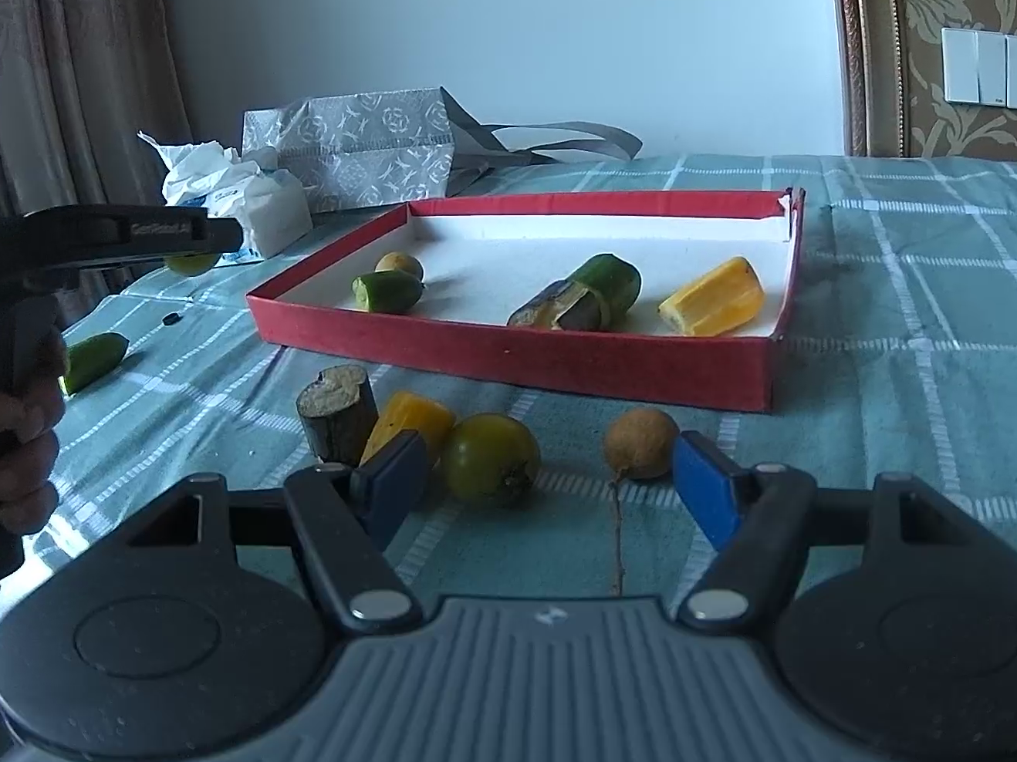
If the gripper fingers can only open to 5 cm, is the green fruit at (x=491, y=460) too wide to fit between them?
no
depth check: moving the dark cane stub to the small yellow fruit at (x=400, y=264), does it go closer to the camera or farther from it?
farther
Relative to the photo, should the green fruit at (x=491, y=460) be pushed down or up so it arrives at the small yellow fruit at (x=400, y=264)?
up
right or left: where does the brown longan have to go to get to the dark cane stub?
left
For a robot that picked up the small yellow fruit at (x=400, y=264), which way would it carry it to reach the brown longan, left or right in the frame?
right
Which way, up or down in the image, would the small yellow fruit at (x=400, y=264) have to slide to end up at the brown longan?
down
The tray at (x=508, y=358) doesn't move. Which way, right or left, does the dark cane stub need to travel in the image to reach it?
right
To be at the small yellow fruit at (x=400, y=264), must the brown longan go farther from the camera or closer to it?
farther
